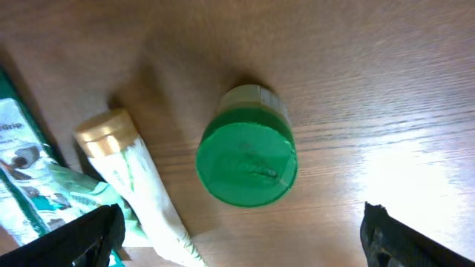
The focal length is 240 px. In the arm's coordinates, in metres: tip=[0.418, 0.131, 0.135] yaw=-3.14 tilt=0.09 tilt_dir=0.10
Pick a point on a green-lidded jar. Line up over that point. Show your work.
Green-lidded jar: pixel (247, 155)
Spot straight below the gripper: (243, 148)
Error right in the picture ≈ 0.003 m
Error up in the picture ≈ -0.004 m
Picture right, in the arm's axes = (cos(yaw), sin(yaw)) = (cos(-3.14), sin(-3.14)) = (-1.000, -0.002)
Picture up, in the arm's axes = (-sin(yaw), cos(yaw)) = (0.002, -1.000)
Move = error right × picture right + error up × picture up = 0.003 × (-1.000, -0.002) + (-0.004) × (0.002, -1.000) = (-0.003, 0.004) m
Goal = tip + move = (0.418, 0.131) + (-0.003, 0.004) = (0.415, 0.135) m
Distance to move = √((-0.003)² + 0.004²) = 0.005 m
Lined up before the move (within 0.02 m)? 0.005 < 0.02, so yes
